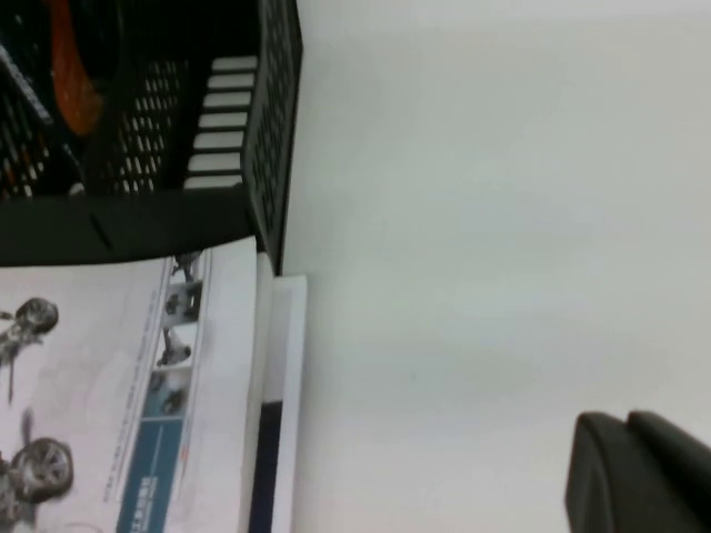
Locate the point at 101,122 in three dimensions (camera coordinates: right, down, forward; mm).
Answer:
(-144, -91, 388)

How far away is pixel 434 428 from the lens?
352mm

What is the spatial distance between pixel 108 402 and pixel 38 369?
1.85 inches

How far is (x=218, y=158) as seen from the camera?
0.495 meters

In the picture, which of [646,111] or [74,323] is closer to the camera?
[74,323]

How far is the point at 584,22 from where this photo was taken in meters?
0.576

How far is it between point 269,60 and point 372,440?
240 mm

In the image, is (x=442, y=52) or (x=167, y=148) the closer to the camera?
(x=167, y=148)

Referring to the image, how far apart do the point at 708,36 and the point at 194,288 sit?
0.467 meters

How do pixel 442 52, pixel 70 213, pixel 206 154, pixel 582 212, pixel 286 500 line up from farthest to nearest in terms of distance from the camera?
pixel 442 52, pixel 206 154, pixel 582 212, pixel 70 213, pixel 286 500

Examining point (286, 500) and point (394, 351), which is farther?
point (394, 351)

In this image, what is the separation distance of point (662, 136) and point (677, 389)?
20.9 centimetres

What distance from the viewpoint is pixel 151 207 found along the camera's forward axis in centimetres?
35.3

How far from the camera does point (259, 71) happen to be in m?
0.391

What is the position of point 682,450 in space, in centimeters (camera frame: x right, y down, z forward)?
(4.8, 2.5, 10.0)

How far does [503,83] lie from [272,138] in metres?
0.211

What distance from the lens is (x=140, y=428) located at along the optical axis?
0.323m

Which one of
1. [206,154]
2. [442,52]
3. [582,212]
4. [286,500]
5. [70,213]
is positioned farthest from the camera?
[442,52]

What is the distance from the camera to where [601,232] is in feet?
1.407

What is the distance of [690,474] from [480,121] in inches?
17.33

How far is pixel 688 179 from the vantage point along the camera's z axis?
0.454 m

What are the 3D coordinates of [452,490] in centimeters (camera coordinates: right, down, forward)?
(4.8, 10.2, 33.1)

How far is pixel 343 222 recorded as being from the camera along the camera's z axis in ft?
1.474
